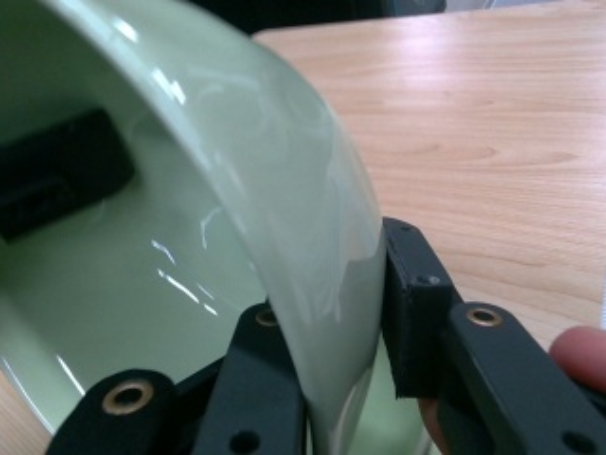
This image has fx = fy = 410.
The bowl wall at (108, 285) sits 138 millimeters from the camera.
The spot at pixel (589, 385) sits 63 millimeters from the camera.
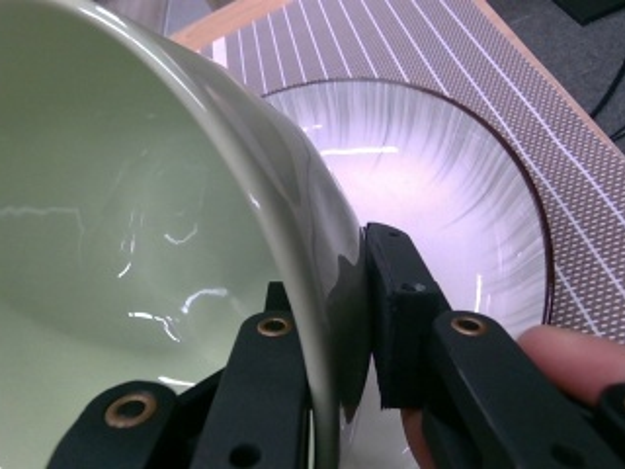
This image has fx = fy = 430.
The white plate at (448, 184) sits 159 millimeters from the camera.
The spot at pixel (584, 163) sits 158 millimeters from the camera.
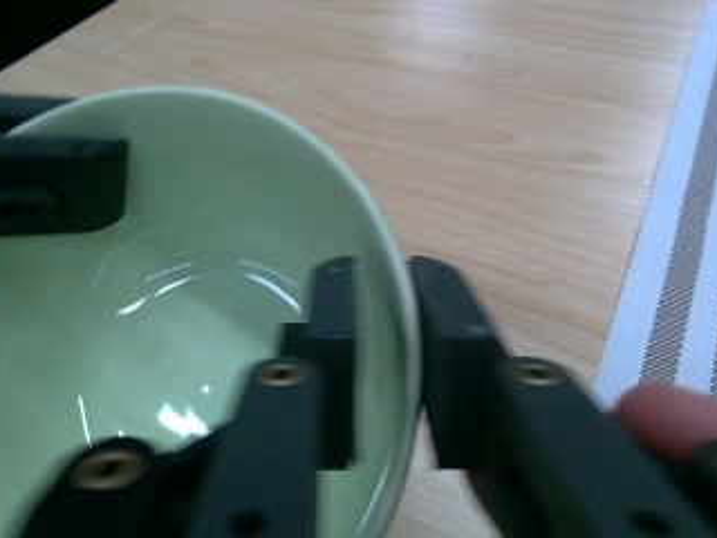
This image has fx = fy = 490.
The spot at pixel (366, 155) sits 288 millimeters from the camera.
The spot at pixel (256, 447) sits 55 millimeters from the camera.
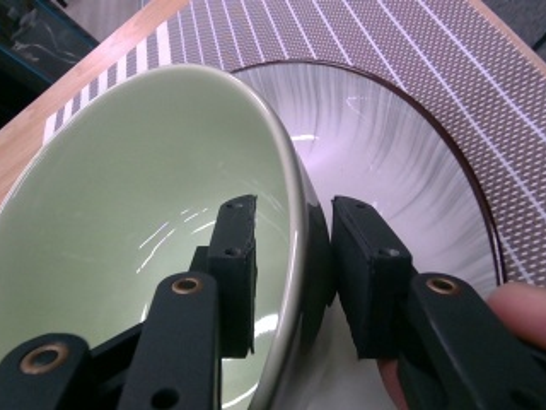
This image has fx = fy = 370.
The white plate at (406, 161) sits 118 millimeters from the camera.
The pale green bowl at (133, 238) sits 148 millimeters from the camera.
